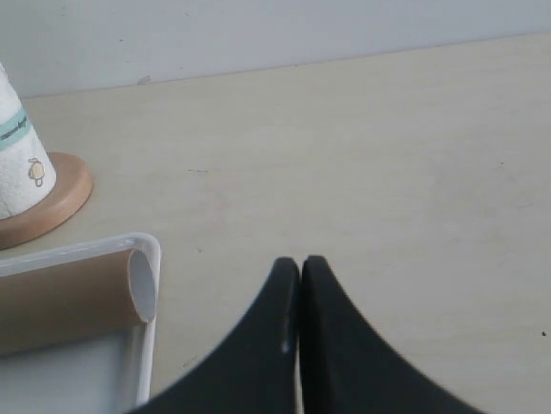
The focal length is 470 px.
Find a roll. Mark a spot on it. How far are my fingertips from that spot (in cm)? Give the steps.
Where the fingertips would meet: pixel (301, 290), depth ≈ 12.0 cm
Roll: pixel (100, 295), depth ≈ 29.2 cm
Forward = object depth - fingertip depth = 29.2 - 12.0 = 17.2 cm
Right of the fingertips ≈ -12.5 cm
Down from the fingertips ≈ 4.8 cm
Total distance = √(forward² + right² + down²) = √(17.2² + (-12.5)² + 4.8²) = 21.8 cm
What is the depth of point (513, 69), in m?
0.589
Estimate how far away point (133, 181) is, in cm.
48.1
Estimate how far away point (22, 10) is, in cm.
62.2
